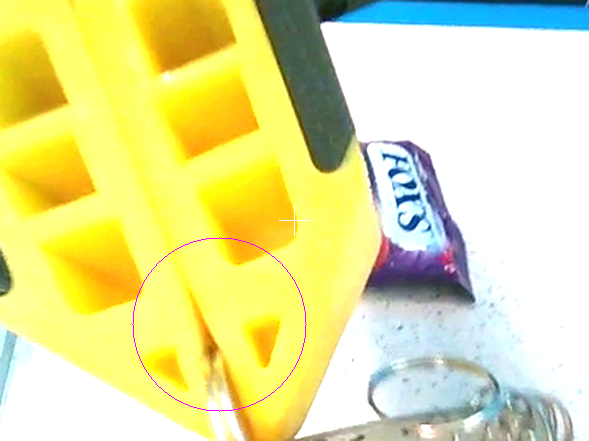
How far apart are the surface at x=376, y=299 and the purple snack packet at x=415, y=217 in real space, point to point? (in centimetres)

5.3

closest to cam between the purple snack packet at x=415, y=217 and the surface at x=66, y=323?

surface at x=66, y=323

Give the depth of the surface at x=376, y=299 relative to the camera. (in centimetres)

36.2

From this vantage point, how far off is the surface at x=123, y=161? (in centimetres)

7.8

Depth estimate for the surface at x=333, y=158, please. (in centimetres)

7.7

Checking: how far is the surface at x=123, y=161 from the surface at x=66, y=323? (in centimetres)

2.1

